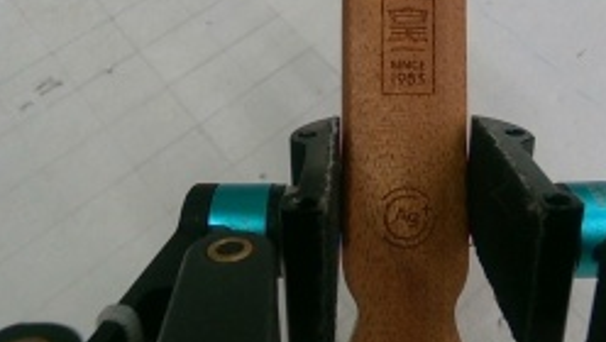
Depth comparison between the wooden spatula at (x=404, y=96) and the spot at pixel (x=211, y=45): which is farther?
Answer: the spot at pixel (x=211, y=45)
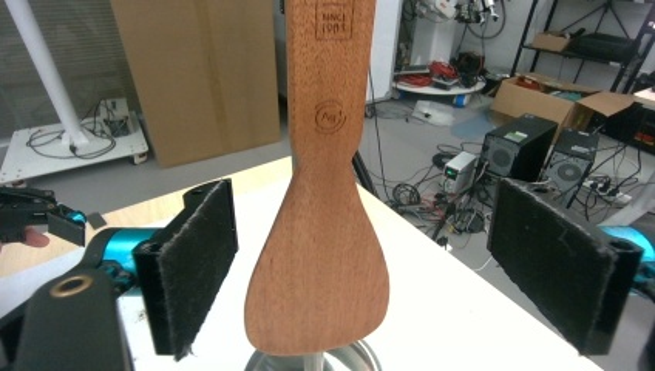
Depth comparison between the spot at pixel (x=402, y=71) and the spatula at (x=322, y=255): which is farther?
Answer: the spot at pixel (x=402, y=71)
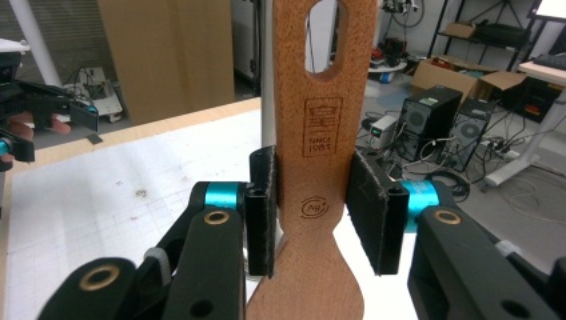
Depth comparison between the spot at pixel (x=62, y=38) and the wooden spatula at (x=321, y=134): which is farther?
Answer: the spot at pixel (x=62, y=38)
